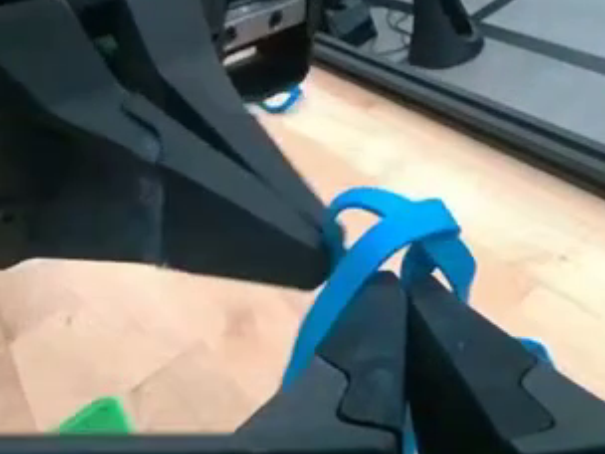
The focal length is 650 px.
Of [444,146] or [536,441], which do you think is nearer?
[536,441]

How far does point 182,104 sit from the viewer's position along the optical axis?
0.14 meters

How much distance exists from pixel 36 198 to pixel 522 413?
0.12m

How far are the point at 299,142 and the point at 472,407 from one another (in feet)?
1.34

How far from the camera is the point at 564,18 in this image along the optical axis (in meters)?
2.06

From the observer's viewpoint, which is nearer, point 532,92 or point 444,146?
point 444,146

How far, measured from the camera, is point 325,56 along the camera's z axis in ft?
1.74

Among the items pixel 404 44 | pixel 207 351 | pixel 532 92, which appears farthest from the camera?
pixel 404 44

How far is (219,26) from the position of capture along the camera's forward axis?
159mm

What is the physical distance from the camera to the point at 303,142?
46.8cm

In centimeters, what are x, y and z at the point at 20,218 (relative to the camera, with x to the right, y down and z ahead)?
(-6.1, -0.2, 14.5)

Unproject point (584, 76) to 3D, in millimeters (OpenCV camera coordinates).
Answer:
(817, -435, 1792)

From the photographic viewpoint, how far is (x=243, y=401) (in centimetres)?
32.3

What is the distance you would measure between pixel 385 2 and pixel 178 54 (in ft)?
8.50

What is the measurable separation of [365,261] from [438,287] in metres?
0.02

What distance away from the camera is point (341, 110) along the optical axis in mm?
482

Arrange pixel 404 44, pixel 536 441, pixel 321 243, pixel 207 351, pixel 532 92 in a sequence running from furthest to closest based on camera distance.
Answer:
pixel 404 44, pixel 532 92, pixel 207 351, pixel 321 243, pixel 536 441

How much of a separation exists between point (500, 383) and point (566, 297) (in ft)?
0.83

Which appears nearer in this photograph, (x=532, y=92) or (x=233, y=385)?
(x=233, y=385)

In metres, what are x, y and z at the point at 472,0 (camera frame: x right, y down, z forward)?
(0.648, -0.859, 2.370)

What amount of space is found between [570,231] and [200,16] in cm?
24.6

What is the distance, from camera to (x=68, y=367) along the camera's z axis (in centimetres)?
38.2

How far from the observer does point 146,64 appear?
14.1 cm
